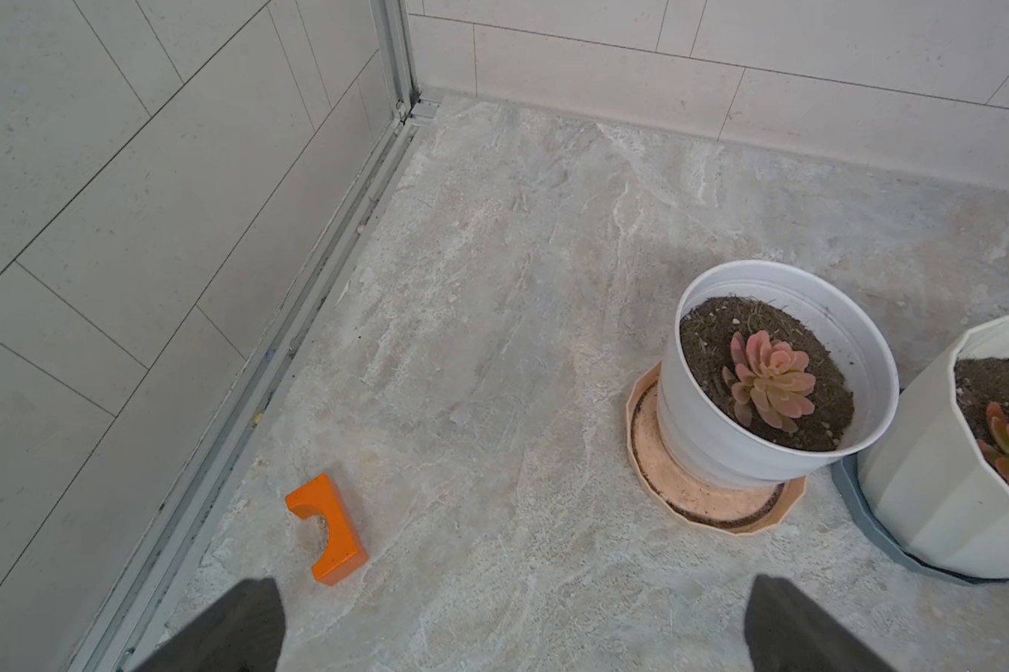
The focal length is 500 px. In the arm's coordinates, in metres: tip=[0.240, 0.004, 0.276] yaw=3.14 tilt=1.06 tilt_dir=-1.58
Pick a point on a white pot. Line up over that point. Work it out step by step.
White pot: at (943, 501)
Where the gripper would land: (508, 647)
Offset right in the picture ≈ 0.254 m
Offset up in the picture ≈ 0.065 m
Picture right, in the arm's axes = (cos(yaw), sin(yaw)) = (cos(3.14), sin(3.14)) = (-1.000, 0.002)
Picture up, in the arm's axes = (-sin(yaw), cos(yaw)) = (-0.002, -1.000)
Move = offset right × picture right + offset up × picture up = 0.254 × (-1.000, 0.002) + 0.065 × (-0.002, -1.000) = (-0.254, -0.064) m
Goal = tip + move = (0.240, 0.004) + (-0.254, -0.064) = (-0.014, -0.060) m
Distance to move = √((-0.254)² + (-0.064)²) = 0.262 m
Lined up before moving (within 0.02 m)? 0.262 ≥ 0.02, so no
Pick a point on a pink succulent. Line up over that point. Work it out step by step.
Pink succulent: at (768, 382)
Where the gripper would land: (508, 647)
Offset right in the picture ≈ 0.161 m
Offset up in the picture ≈ 0.127 m
Picture right, in the arm's axes = (cos(yaw), sin(yaw)) = (cos(3.14), sin(3.14)) = (-1.000, 0.002)
Picture up, in the arm's axes = (-sin(yaw), cos(yaw)) = (-0.002, -1.000)
Move = offset right × picture right + offset up × picture up = 0.161 × (-1.000, 0.002) + 0.127 × (-0.002, -1.000) = (-0.161, -0.127) m
Goal = tip + move = (0.240, 0.004) + (-0.161, -0.127) = (0.079, -0.123) m
Distance to move = √((-0.161)² + (-0.127)²) = 0.205 m
Lined up before moving (within 0.02 m)? 0.205 ≥ 0.02, so no
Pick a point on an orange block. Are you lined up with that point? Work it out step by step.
Orange block: at (319, 498)
Where the gripper would land: (508, 647)
Offset right in the picture ≈ -0.127 m
Offset up in the picture ≈ 0.080 m
Picture right, in the arm's axes = (cos(yaw), sin(yaw)) = (cos(3.14), sin(3.14)) = (-1.000, 0.002)
Picture up, in the arm's axes = (-sin(yaw), cos(yaw)) = (-0.002, -1.000)
Move = offset right × picture right + offset up × picture up = -0.127 × (-1.000, 0.002) + 0.080 × (-0.002, -1.000) = (0.127, -0.080) m
Goal = tip + move = (0.240, 0.004) + (0.127, -0.080) = (0.367, -0.076) m
Distance to move = √(0.127² + (-0.080)²) = 0.150 m
Lined up (within 0.02 m)? 0.150 ≥ 0.02, so no
